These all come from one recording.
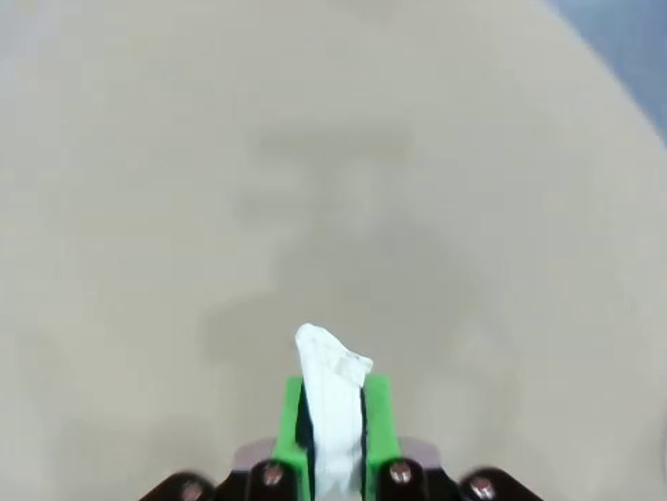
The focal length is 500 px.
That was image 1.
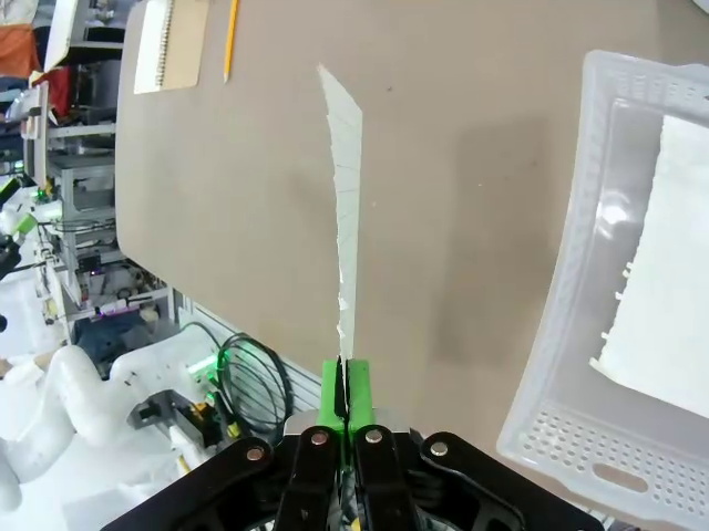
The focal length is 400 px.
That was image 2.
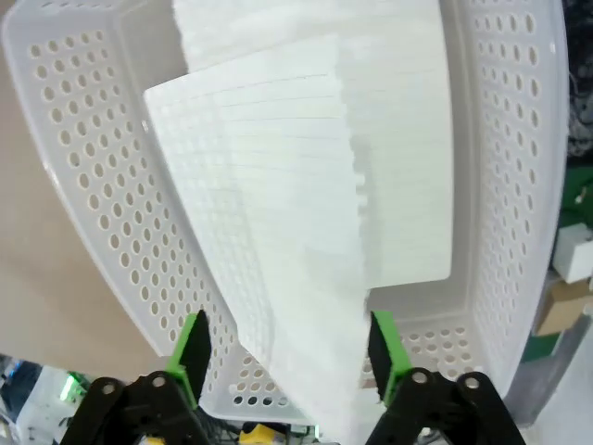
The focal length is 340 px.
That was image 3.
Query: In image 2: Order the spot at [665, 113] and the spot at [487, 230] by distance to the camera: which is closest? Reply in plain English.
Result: Between the spot at [665, 113] and the spot at [487, 230], the one that comes first in depth is the spot at [665, 113].
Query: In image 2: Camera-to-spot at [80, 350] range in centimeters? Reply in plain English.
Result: The camera's distance to the spot at [80, 350] comes out to 75.3 centimeters.
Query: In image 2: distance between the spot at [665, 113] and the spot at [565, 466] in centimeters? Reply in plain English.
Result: The spot at [665, 113] and the spot at [565, 466] are 27.1 centimeters apart.
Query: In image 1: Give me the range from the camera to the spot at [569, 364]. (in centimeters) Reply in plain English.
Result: The estimated depth of the spot at [569, 364] from the camera is 28.4 centimeters.
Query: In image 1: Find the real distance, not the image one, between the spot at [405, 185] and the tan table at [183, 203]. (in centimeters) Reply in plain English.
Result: The vector from the spot at [405, 185] to the tan table at [183, 203] has a length of 12.1 centimeters.
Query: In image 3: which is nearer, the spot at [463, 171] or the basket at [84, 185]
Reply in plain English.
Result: In the comparison between the spot at [463, 171] and the basket at [84, 185], the closer to the camera is the basket at [84, 185].
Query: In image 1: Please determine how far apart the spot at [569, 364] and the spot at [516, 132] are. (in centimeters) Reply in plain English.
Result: The spot at [516, 132] lies at a distance from the spot at [569, 364] of about 14.5 centimeters.
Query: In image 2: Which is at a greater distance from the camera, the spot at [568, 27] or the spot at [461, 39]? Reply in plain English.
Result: Ranking the spot at [568, 27] and the spot at [461, 39] by depth, the farther comes out as the spot at [461, 39].
